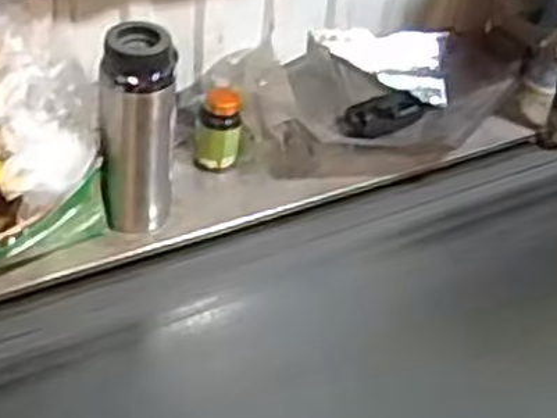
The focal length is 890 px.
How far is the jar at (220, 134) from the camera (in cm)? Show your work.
Endpoints: (224, 86), (214, 172)
Real size ≈ 10.3 cm
Size in the image = √((224 − 214)² + (172 − 86)²) = 87 px
Depth = focal length × real size ÷ size in the image = 890 × 10.3 ÷ 87 = 105.4 cm
